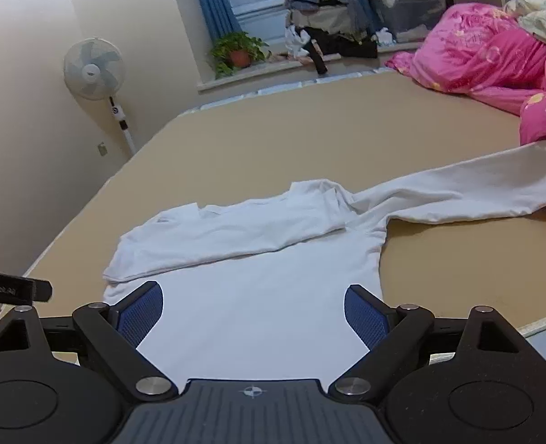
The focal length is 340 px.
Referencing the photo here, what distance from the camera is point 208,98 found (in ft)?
7.535

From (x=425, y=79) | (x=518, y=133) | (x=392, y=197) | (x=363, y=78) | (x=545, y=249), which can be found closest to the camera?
(x=545, y=249)

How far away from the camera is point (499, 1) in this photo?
139.2 centimetres

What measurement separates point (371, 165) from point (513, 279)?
0.443 metres

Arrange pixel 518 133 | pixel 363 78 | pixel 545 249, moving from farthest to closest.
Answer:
pixel 363 78
pixel 518 133
pixel 545 249

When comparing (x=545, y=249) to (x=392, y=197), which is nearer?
(x=545, y=249)

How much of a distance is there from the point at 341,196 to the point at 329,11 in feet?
6.820

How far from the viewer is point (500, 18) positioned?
897 mm

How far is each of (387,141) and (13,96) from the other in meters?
2.011

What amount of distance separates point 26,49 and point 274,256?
2150mm

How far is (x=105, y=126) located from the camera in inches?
87.56

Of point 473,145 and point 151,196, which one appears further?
point 151,196

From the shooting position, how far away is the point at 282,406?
0.177 ft

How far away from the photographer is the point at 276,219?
61.6cm

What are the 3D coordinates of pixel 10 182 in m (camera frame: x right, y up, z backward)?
(-1.480, 0.209, -1.479)

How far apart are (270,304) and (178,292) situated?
0.164 metres

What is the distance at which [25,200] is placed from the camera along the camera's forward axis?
1581 millimetres

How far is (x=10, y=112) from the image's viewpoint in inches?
57.05

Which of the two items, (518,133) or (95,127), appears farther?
(95,127)

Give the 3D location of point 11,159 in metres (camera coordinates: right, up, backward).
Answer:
(-1.492, 0.343, -1.480)

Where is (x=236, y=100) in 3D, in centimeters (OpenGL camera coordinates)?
(-19.2, 64.9, -172.2)

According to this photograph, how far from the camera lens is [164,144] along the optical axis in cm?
134.2

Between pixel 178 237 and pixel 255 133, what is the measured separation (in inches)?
23.76
